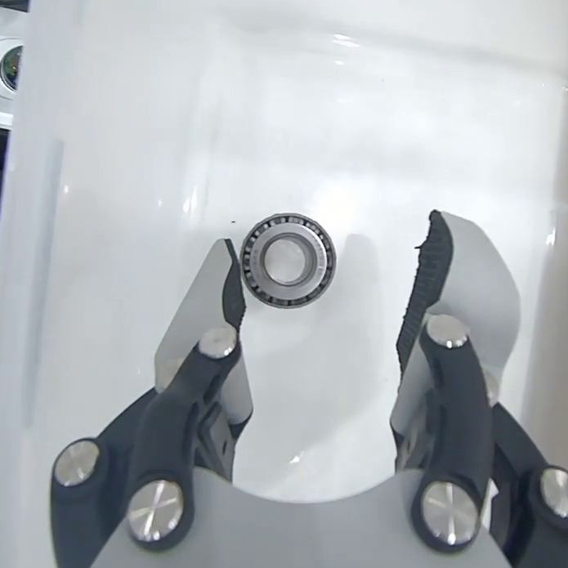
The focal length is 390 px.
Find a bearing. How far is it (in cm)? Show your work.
Location: (286, 261)
Endpoints: (288, 213), (288, 308)
Span in pixels = 308 - 213 = 95 px
Physical span ≈ 3.8 cm
Distance from the camera = focal length * physical span / span in pixels = 390 * 3.8 / 95 = 15.6 cm
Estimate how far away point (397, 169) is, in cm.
17.4
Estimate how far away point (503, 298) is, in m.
0.093
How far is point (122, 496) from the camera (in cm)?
6.7
